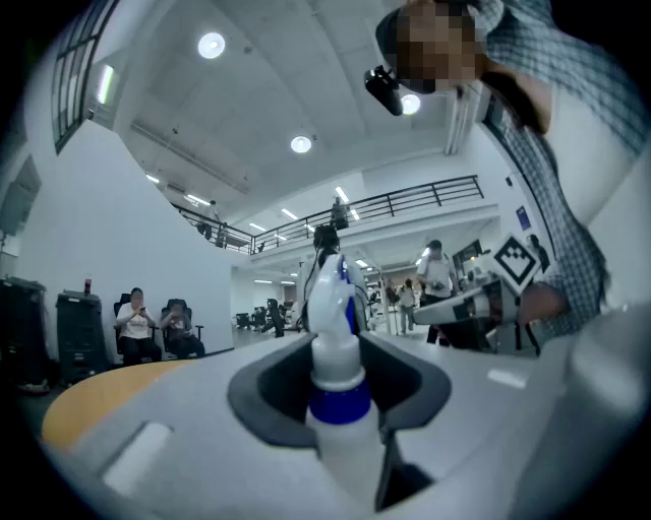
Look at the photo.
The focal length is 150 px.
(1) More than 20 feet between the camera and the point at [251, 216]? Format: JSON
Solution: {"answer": false}
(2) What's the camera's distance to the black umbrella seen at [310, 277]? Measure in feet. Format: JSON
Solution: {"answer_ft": null}
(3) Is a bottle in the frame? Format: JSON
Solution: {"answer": true}
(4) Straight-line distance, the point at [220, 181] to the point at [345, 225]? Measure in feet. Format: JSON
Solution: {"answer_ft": 12.8}
